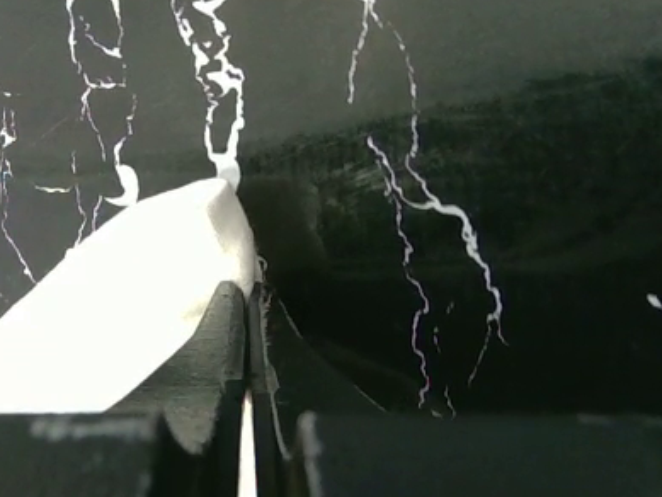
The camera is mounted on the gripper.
(1) When you look at this photo, can you tell me which of the two, the spot at pixel (409, 382) or the spot at pixel (2, 189), is positioned farther away from the camera that took it?
A) the spot at pixel (409, 382) B) the spot at pixel (2, 189)
Solution: B) the spot at pixel (2, 189)
(2) I need to know which is nearer the camera, the spot at pixel (203, 288) or the spot at pixel (463, 179).
A) the spot at pixel (203, 288) B) the spot at pixel (463, 179)
Solution: B) the spot at pixel (463, 179)
(3) How far apart, point to point, are the spot at pixel (256, 60) and the spot at pixel (409, 382)?
A) 13.4 cm B) 7.5 cm
Solution: B) 7.5 cm
(4) What's the z-distance of the spot at pixel (296, 53) from the camera?
A) 6.4 cm B) 13.9 cm
Solution: B) 13.9 cm
(5) Calculate the distance from the spot at pixel (2, 189) to the spot at pixel (296, 53).
A) 4.1 cm B) 11.5 cm C) 6.9 cm
Solution: B) 11.5 cm
(6) 33 cm: is the spot at pixel (256, 60) farther than that from the camera?
A) Yes B) No
Solution: B) No
(7) Depth to the spot at pixel (594, 205), please.
A) 21.3 cm B) 11.5 cm
Solution: B) 11.5 cm
